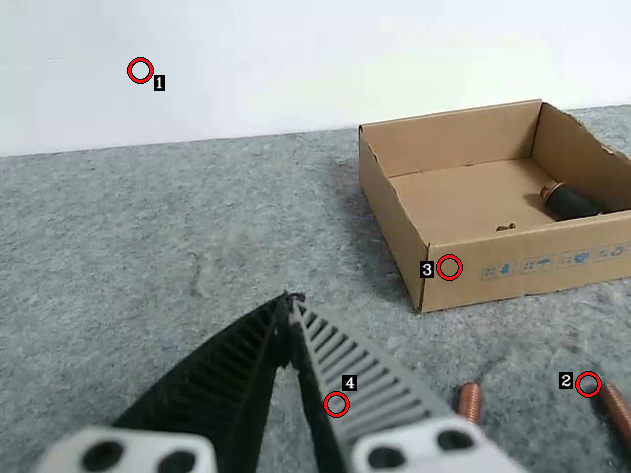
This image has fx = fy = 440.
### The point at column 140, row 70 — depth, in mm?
410

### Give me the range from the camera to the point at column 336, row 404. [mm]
87

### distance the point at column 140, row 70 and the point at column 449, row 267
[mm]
337

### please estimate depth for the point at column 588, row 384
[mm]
215

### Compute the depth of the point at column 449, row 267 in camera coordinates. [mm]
233

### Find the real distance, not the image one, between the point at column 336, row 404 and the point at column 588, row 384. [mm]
185

